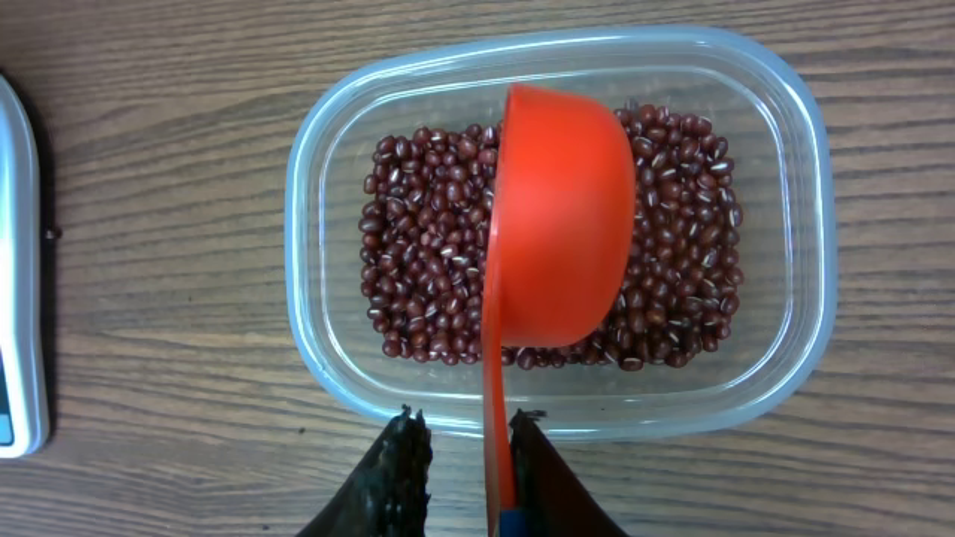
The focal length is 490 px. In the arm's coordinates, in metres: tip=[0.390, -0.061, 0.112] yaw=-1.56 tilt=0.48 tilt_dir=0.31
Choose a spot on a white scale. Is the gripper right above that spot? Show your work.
White scale: at (24, 419)
Spot straight below the gripper: (509, 369)
Gap right in the image ≈ -0.245 m
Gap up in the image ≈ -0.039 m
Image right, in the arm's axes = (cos(yaw), sin(yaw)) = (cos(-1.56), sin(-1.56)) = (0.011, -1.000)
Image up, in the arm's axes = (-sin(yaw), cos(yaw)) = (1.000, 0.011)
Move = gap right × image right + gap up × image up = -0.245 × (0.011, -1.000) + (-0.039) × (1.000, 0.011) = (-0.042, 0.245) m
Target = tip + move = (0.390, -0.061) + (-0.042, 0.245) = (0.348, 0.184) m
Distance to move = √((-0.042)² + 0.245²) = 0.249 m
Lined up (within 0.02 m)? 0.249 ≥ 0.02, so no
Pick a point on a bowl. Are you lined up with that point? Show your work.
Bowl: at (697, 69)
Spot straight below the gripper: (509, 369)
Gap right in the image ≈ 0.057 m
Gap up in the image ≈ 0.094 m
Image right, in the arm's axes = (cos(yaw), sin(yaw)) = (cos(-1.56), sin(-1.56)) = (0.011, -1.000)
Image up, in the arm's axes = (-sin(yaw), cos(yaw)) = (1.000, 0.011)
Move = gap right × image right + gap up × image up = 0.057 × (0.011, -1.000) + 0.094 × (1.000, 0.011) = (0.095, -0.056) m
Target = tip + move = (0.390, -0.061) + (0.095, -0.056) = (0.485, -0.117) m
Distance to move = √(0.095² + (-0.056)²) = 0.110 m
Lined up (within 0.02 m)? 0.110 ≥ 0.02, so no
